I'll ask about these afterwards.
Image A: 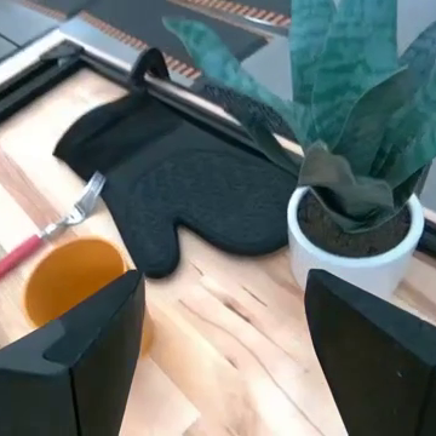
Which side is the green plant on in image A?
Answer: right
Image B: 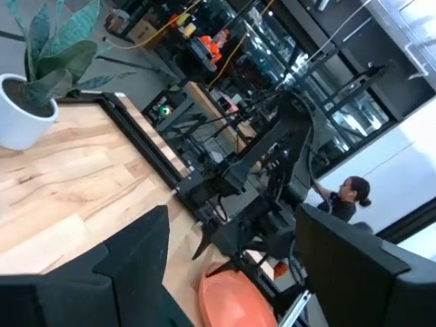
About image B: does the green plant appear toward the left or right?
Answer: left
